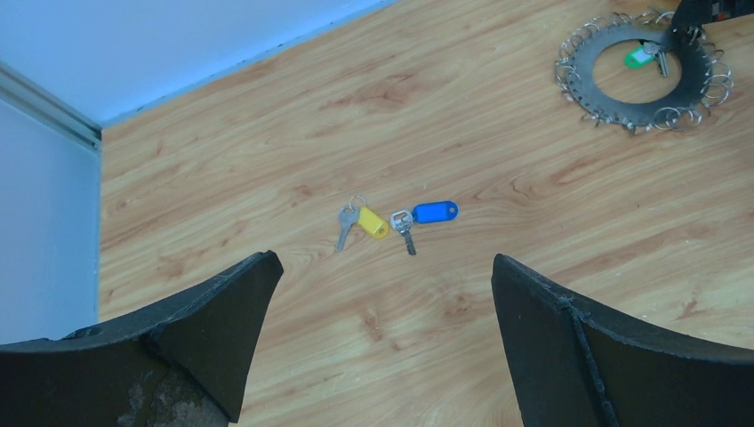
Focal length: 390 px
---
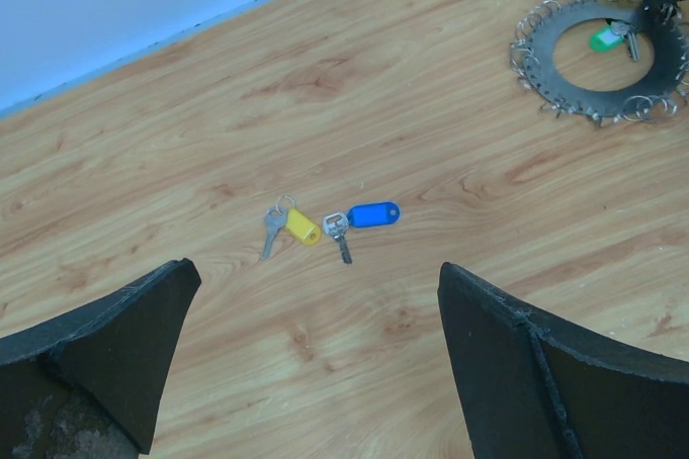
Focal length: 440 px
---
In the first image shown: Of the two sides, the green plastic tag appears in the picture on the right.
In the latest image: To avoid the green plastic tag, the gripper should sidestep left.
